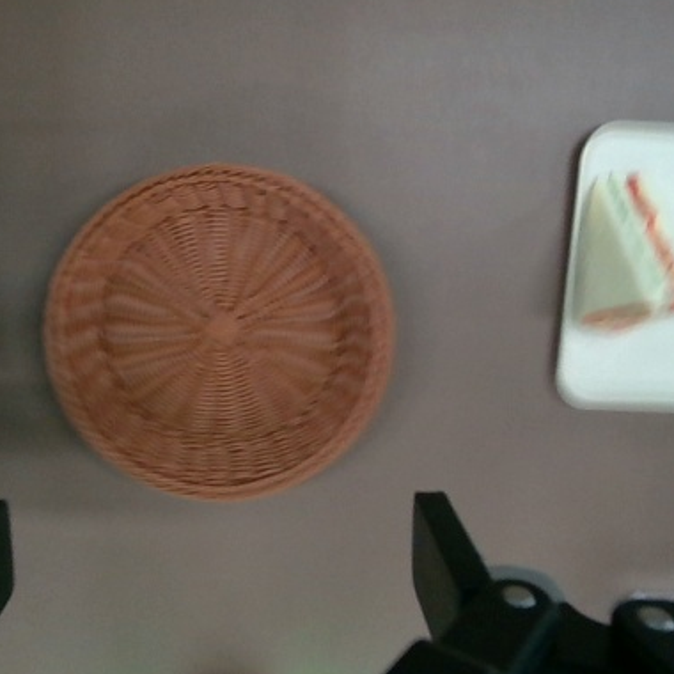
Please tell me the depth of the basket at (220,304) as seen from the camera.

Approx. 62.9 cm

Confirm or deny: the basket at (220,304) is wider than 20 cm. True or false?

True

